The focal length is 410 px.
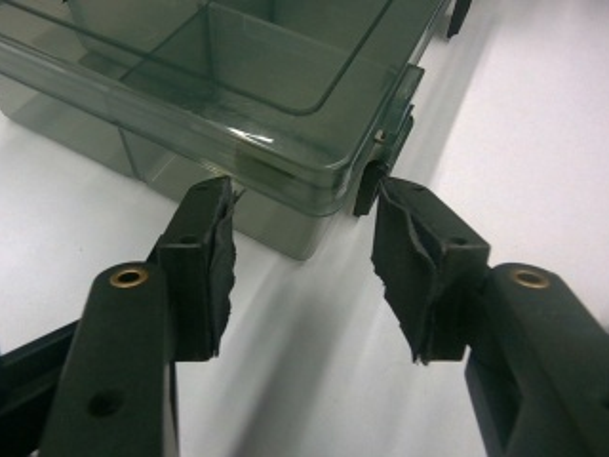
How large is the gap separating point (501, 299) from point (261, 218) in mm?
73

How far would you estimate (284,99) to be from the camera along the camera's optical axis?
0.473 feet

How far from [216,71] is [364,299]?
3.71 inches

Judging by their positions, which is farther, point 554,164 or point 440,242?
point 554,164

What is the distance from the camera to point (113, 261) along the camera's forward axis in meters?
0.124

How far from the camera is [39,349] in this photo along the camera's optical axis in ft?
0.190

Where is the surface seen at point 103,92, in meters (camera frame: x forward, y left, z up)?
(0.102, 0.052, 0.035)

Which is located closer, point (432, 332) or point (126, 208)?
point (432, 332)

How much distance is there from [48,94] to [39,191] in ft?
0.124

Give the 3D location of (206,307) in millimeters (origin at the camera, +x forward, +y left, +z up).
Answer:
(70, 17, -14)

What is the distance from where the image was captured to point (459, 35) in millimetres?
211

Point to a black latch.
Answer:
(370, 179)

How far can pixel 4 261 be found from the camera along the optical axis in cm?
12.0

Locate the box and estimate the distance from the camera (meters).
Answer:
(189, 65), 0.136 meters

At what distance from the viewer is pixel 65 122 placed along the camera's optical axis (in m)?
0.129

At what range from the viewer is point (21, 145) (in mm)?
143

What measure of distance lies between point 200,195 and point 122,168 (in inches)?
2.65

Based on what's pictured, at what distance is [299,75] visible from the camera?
5.29 inches

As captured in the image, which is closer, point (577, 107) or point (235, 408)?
point (235, 408)
